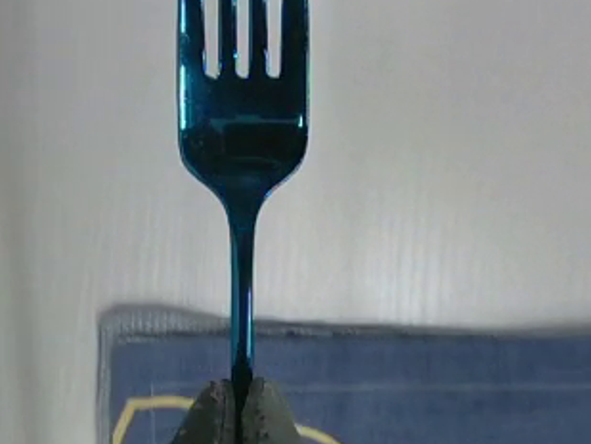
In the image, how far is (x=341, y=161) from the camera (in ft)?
0.908

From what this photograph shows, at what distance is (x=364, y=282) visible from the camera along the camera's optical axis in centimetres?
28.4

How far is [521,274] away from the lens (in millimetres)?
297

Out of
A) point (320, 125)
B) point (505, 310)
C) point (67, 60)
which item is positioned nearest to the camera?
point (67, 60)

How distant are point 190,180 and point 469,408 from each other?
14.0 cm

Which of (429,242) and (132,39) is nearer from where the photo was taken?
(132,39)

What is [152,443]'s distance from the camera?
10.62 inches

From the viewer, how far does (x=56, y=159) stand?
0.255 meters

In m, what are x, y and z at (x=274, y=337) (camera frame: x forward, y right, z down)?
(0.273, -0.008, 0.043)

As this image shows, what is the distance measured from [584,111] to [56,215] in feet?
0.651

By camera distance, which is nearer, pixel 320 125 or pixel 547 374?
pixel 320 125

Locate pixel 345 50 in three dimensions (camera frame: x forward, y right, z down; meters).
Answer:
(0.273, 0.017, -0.059)

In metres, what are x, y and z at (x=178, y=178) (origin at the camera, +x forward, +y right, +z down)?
(0.265, -0.041, -0.015)

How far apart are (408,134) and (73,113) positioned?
11.9cm

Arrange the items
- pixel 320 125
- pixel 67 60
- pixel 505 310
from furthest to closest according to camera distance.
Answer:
pixel 505 310 > pixel 320 125 > pixel 67 60

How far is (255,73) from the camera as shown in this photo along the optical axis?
0.134 metres

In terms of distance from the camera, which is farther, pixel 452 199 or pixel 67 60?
pixel 452 199

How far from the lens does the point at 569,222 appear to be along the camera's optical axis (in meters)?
0.298

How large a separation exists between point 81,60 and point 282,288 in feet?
0.349

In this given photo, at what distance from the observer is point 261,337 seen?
0.272 meters

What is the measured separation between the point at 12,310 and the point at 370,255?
0.132 meters

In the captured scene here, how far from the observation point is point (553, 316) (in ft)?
0.989

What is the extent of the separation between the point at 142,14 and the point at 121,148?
4.5cm
